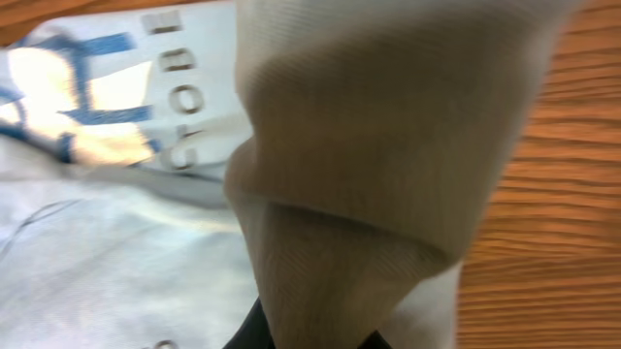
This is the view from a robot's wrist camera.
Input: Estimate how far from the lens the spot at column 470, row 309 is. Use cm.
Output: The spot at column 470, row 309 sits 15.5 cm from the camera.
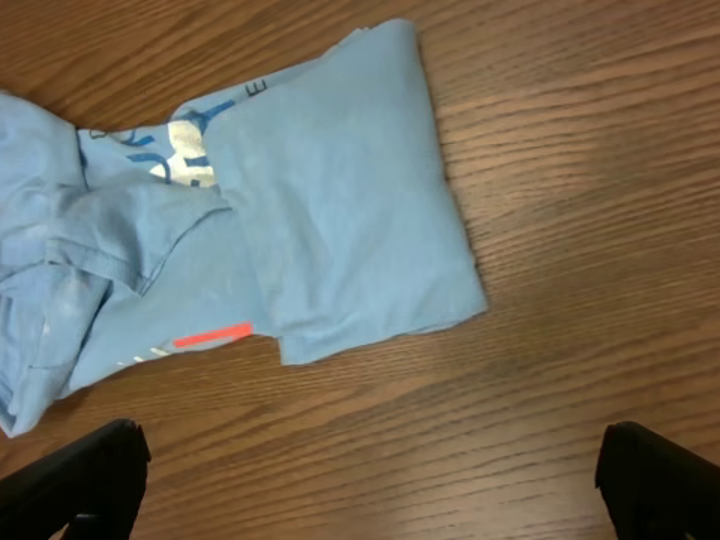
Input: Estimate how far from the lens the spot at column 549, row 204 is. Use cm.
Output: The spot at column 549, row 204 sits 29.2 cm from the camera.
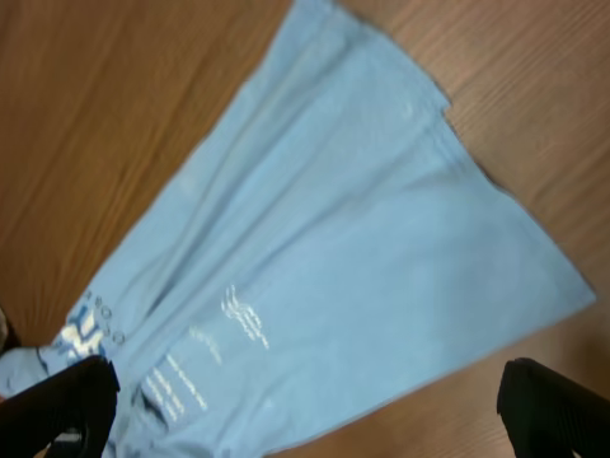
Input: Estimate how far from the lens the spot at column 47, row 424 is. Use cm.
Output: The spot at column 47, row 424 sits 7.2 cm from the camera.
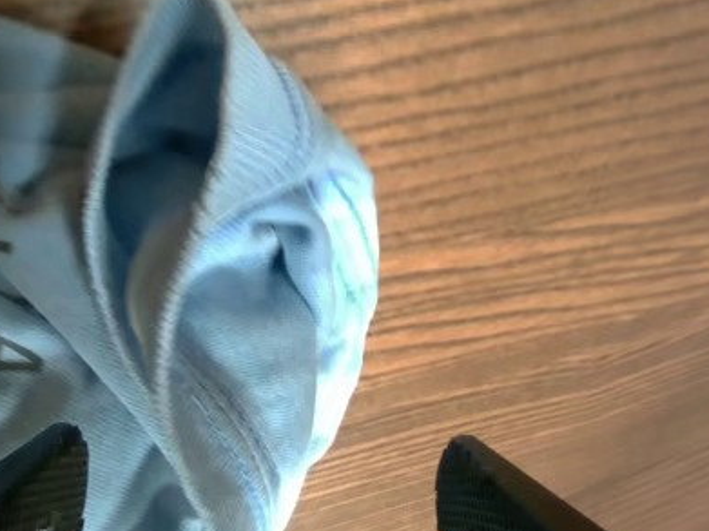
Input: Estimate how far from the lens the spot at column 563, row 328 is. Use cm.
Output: The spot at column 563, row 328 sits 26.2 cm from the camera.
